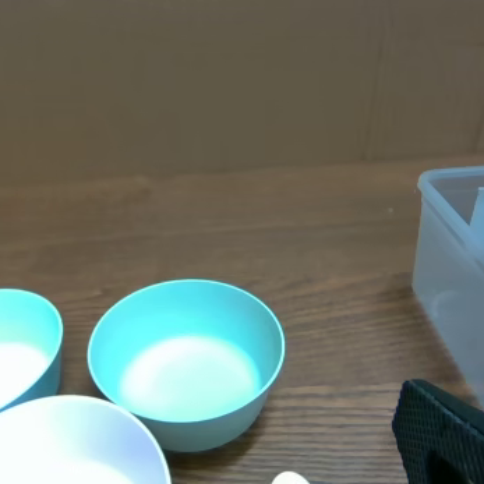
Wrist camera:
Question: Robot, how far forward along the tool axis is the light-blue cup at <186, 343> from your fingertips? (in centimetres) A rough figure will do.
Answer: 19cm

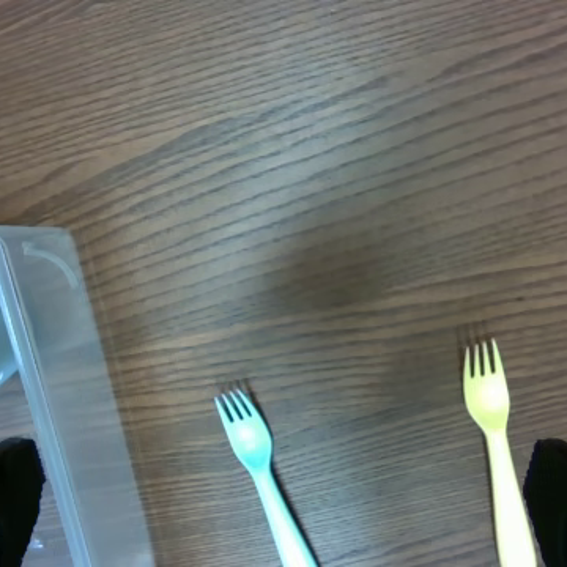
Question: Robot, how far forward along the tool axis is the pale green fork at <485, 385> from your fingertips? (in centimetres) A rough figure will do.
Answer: 18cm

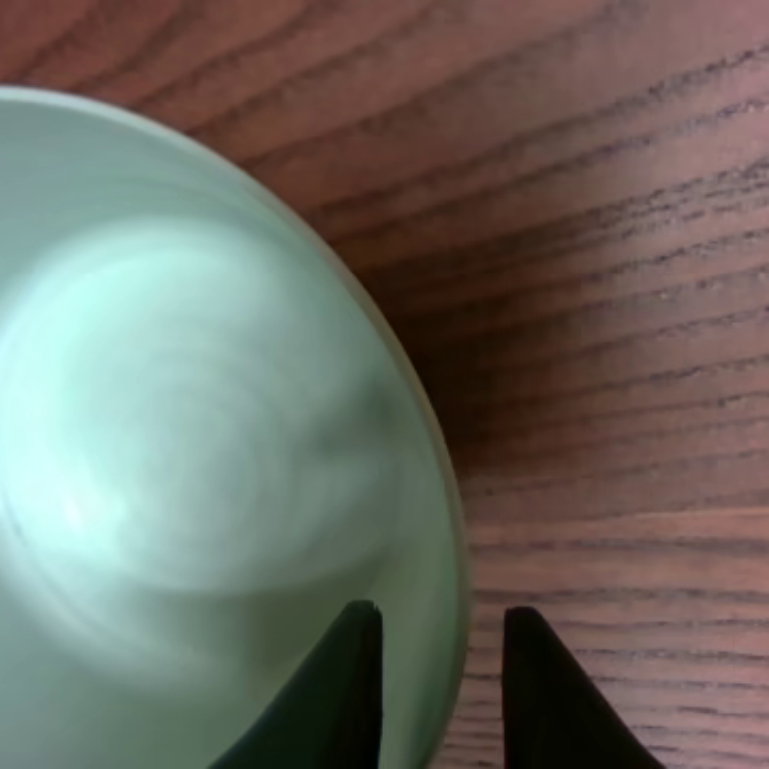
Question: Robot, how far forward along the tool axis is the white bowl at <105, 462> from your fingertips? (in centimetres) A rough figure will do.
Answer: 4cm

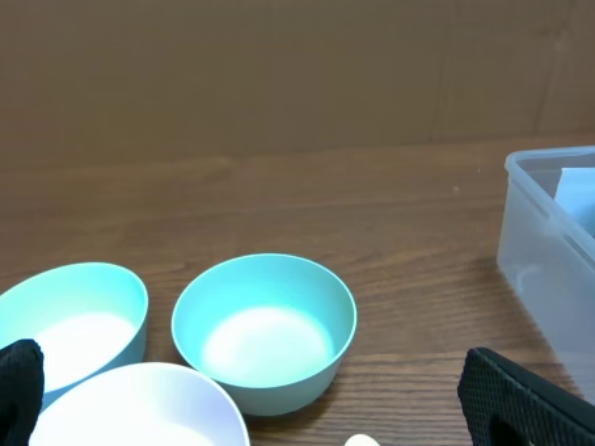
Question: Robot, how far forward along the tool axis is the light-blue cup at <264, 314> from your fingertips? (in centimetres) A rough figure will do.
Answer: 19cm

